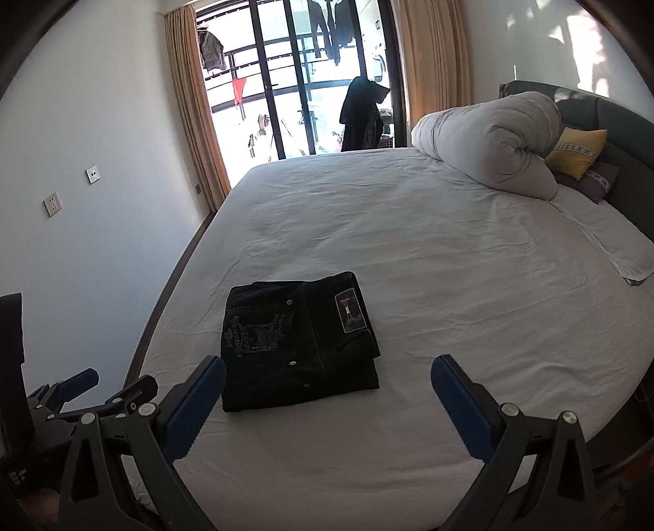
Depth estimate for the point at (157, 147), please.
1444mm
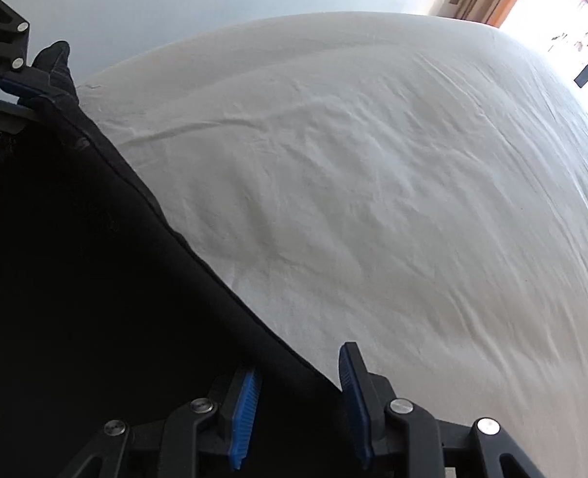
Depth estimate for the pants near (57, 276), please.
160mm
